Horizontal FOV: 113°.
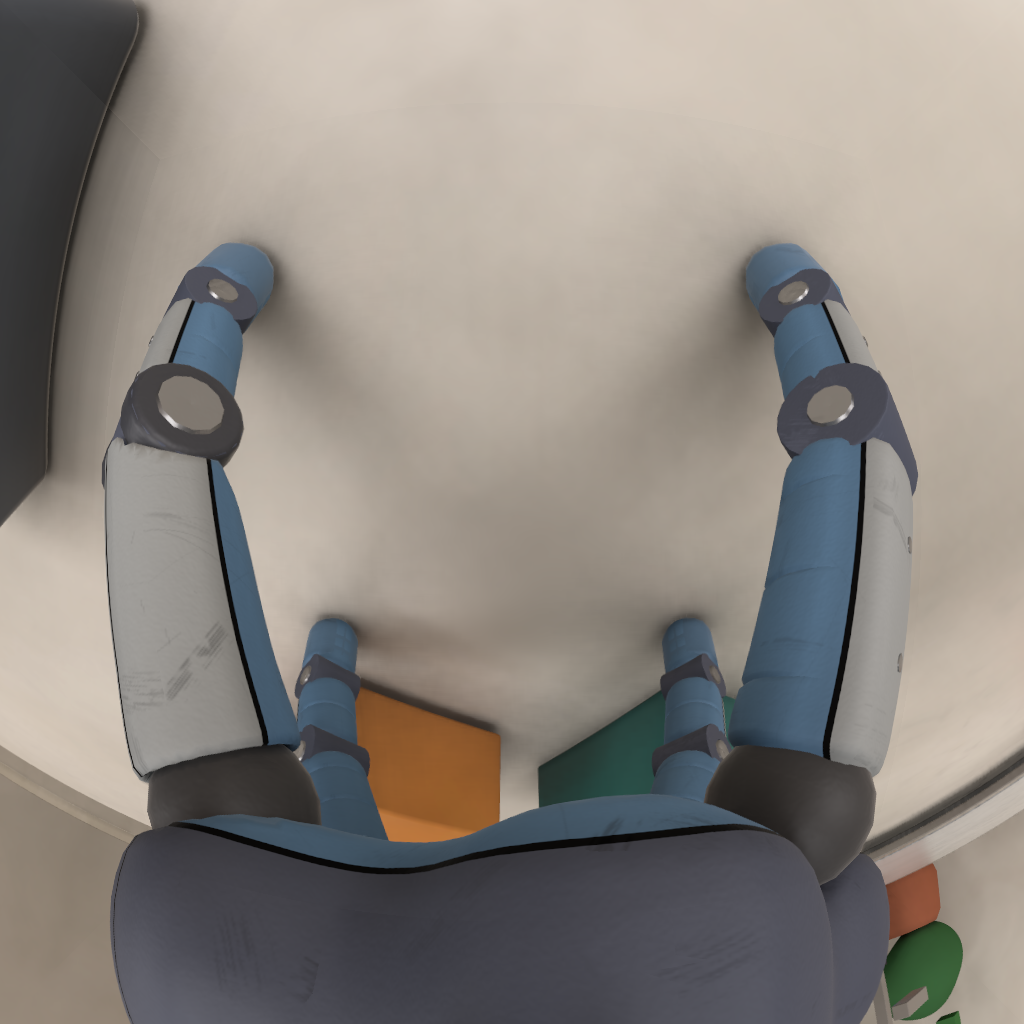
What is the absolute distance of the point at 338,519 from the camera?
0.148 meters

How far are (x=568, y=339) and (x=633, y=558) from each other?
7.3 centimetres

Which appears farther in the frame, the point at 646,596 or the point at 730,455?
the point at 646,596

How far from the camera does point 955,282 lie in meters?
0.097

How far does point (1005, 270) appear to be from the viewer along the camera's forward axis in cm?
9.2

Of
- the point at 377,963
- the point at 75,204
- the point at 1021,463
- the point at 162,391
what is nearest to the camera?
the point at 377,963

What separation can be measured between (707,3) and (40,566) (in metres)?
0.300

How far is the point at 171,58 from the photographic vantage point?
0.067 m

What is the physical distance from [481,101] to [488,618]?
151mm

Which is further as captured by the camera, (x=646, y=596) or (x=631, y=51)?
(x=646, y=596)

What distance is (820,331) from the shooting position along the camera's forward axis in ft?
0.229

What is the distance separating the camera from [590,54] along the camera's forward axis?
7.5 cm

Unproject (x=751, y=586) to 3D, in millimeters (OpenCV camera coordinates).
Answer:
(83, 26, 167)

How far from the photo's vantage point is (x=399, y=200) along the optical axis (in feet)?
0.313

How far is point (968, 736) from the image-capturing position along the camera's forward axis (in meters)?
0.297

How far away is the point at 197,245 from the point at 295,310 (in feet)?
0.102

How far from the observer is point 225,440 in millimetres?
62

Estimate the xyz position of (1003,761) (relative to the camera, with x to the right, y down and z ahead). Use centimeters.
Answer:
(61.6, 31.3, 39.0)

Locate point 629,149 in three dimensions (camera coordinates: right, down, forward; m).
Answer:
(0.024, -0.075, 0.088)

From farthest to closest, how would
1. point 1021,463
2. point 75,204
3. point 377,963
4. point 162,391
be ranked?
point 1021,463, point 75,204, point 162,391, point 377,963

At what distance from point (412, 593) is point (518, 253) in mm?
110

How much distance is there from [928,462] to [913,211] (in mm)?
84

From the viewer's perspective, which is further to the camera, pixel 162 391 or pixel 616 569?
pixel 616 569
